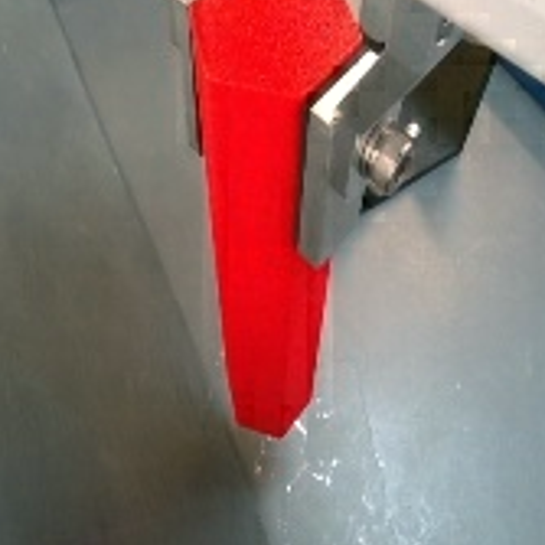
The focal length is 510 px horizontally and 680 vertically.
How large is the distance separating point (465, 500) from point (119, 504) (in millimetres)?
179

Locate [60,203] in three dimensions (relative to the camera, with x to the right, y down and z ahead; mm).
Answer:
(-118, -29, 277)

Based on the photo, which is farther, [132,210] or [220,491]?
[132,210]

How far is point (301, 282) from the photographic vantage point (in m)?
0.151

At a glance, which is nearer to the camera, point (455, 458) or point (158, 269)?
point (455, 458)

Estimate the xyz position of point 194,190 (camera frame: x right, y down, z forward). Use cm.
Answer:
(-5.4, -4.2, 34.9)

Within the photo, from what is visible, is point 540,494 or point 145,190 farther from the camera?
point 145,190

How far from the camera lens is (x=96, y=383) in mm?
225

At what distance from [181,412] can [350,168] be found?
166 mm

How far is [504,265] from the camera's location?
33.4 cm

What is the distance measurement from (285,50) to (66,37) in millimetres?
355

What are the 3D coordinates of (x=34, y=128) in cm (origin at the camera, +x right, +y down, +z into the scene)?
(-14.4, -6.5, 29.8)

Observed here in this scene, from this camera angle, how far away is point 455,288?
325 millimetres

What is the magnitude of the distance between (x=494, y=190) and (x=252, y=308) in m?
0.261

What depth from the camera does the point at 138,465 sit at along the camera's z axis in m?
0.217

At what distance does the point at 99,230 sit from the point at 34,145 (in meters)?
0.055

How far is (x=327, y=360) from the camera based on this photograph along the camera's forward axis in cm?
30.1

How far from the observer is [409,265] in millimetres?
331

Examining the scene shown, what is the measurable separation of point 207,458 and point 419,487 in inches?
4.48

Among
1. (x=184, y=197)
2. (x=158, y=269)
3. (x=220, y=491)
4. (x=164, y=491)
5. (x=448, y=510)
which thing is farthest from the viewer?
(x=184, y=197)

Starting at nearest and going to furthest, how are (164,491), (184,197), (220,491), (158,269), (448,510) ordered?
(164,491), (220,491), (448,510), (158,269), (184,197)

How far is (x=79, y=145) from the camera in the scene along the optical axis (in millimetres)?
323

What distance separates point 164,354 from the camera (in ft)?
0.880
